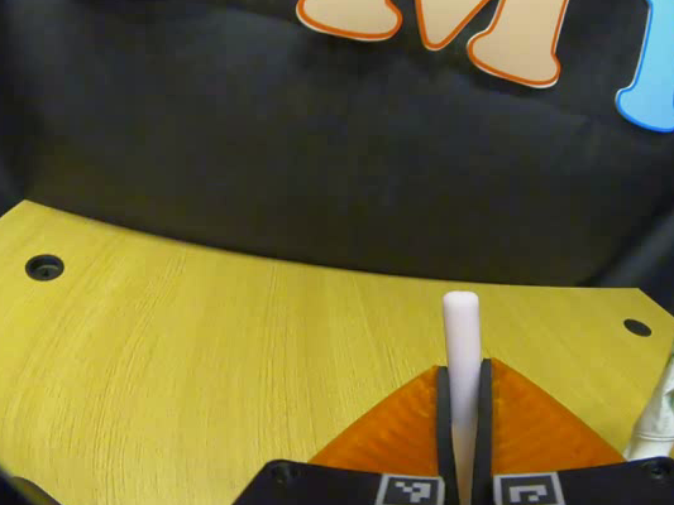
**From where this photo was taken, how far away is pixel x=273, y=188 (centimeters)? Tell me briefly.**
Its depth is about 48.7 cm.

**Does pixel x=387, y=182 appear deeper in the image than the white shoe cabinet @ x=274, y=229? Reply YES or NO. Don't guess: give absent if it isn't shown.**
absent

